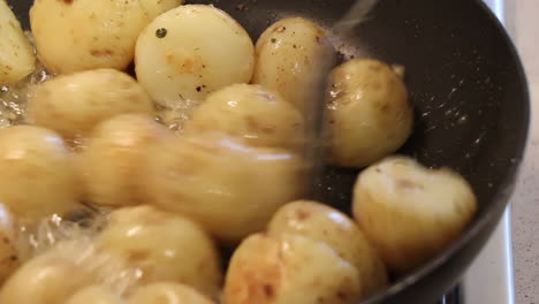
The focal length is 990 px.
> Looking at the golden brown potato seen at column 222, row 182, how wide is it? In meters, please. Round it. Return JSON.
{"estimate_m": 0.04}
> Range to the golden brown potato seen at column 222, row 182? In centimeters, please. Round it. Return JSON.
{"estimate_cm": 38}
